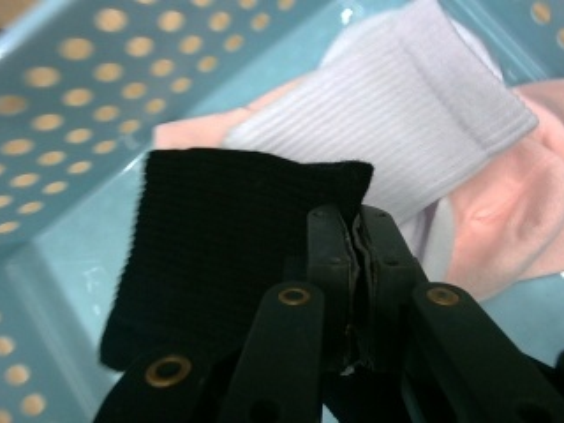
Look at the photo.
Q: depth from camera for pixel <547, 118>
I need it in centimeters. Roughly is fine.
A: about 15 cm
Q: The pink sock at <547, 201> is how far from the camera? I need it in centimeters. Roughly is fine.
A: about 13 cm
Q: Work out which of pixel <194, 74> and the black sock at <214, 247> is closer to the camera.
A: the black sock at <214, 247>
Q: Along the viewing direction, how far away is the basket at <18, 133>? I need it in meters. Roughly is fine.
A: about 0.15 m
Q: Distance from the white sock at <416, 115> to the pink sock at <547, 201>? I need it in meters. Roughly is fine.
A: about 0.06 m
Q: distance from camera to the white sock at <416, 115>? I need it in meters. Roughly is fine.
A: about 0.14 m
